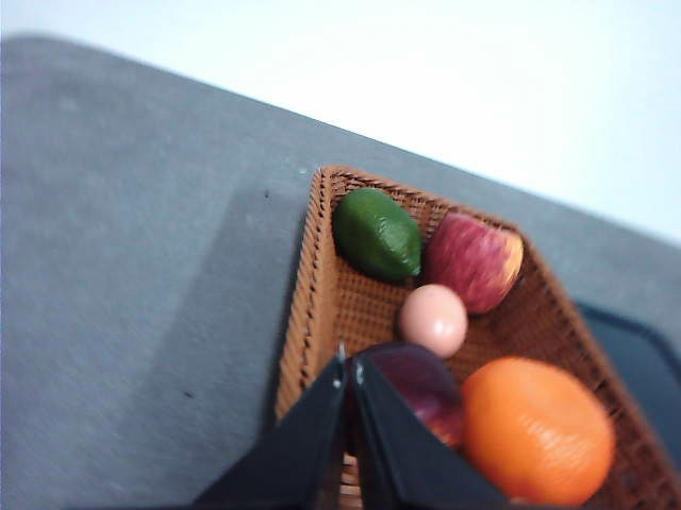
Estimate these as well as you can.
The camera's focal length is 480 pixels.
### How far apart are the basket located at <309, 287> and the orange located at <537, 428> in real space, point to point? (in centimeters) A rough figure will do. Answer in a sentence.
Taking depth into account, the basket located at <309, 287> and the orange located at <537, 428> are 13 centimetres apart.

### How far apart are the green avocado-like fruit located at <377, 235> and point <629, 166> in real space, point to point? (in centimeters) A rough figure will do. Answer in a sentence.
Taking depth into account, the green avocado-like fruit located at <377, 235> and point <629, 166> are 58 centimetres apart.

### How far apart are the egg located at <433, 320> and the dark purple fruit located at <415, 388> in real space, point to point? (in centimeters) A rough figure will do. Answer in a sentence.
Taking depth into account, the egg located at <433, 320> and the dark purple fruit located at <415, 388> are 9 centimetres apart.

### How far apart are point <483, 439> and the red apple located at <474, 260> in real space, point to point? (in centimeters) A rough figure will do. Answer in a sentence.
Taking depth into account, point <483, 439> and the red apple located at <474, 260> are 15 centimetres apart.

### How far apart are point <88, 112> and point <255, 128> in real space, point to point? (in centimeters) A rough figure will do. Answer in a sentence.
Taking depth into account, point <88, 112> and point <255, 128> are 19 centimetres apart.

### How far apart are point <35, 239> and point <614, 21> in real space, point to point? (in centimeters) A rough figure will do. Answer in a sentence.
Taking depth into account, point <35, 239> and point <614, 21> are 70 centimetres apart.

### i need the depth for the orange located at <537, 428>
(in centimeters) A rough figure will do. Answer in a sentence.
The distance from the camera to the orange located at <537, 428> is 22 centimetres.

